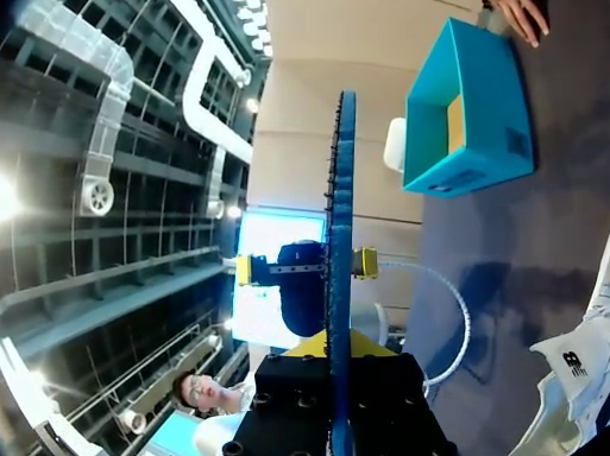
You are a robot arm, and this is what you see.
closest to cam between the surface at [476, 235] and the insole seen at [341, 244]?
The insole seen at [341, 244].
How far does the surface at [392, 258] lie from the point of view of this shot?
Roughly 1.935 m.
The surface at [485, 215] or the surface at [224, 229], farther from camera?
The surface at [224, 229].
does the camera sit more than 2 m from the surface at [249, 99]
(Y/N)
Y.
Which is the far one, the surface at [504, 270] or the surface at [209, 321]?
The surface at [209, 321].
